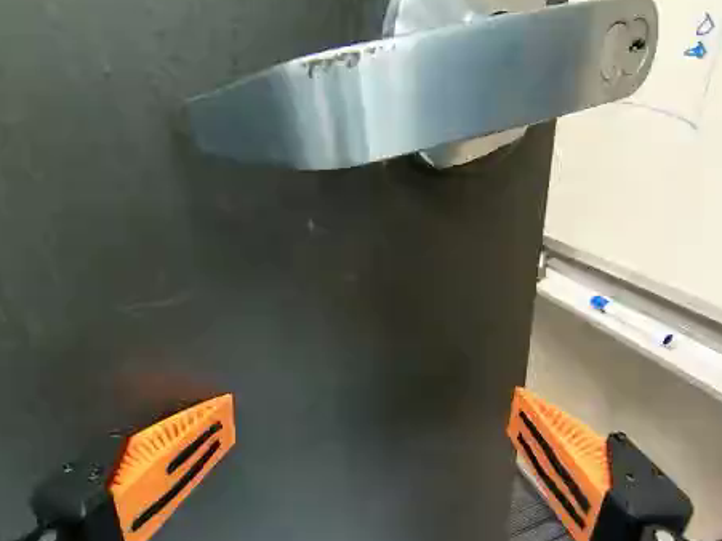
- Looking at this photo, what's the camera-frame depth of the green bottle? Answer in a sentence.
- I can't tell, because I don't see any green bottle.
